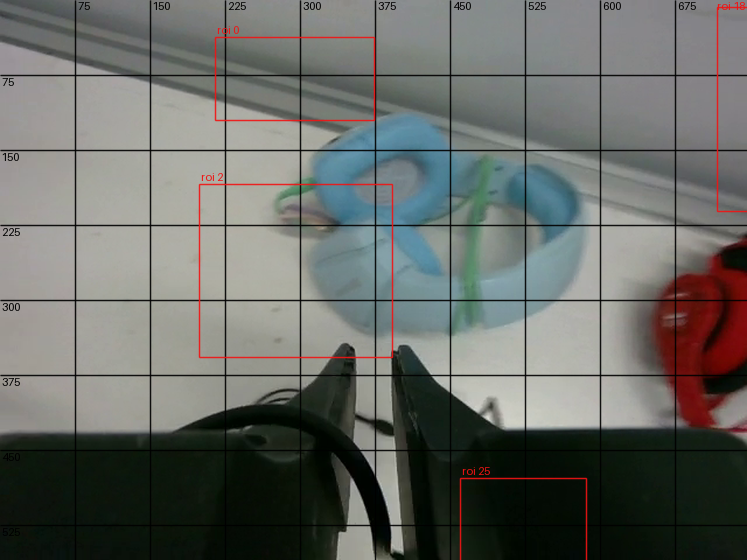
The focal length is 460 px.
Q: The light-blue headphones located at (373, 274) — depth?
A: 12.1 in.
